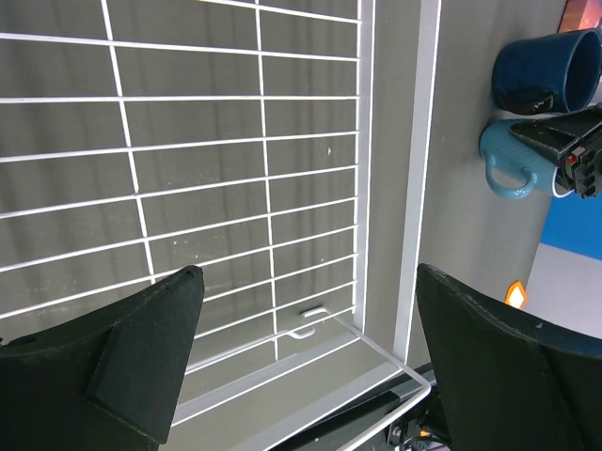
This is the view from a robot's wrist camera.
Best lateral move for the gripper to line up with the dark-blue mug @ 544,74: right.
For the dark-blue mug @ 544,74 versus the light-blue mug @ 504,154 in the camera frame, the vertical direction is up.
Best lateral move for the gripper to clear the light-blue mug @ 504,154: left.
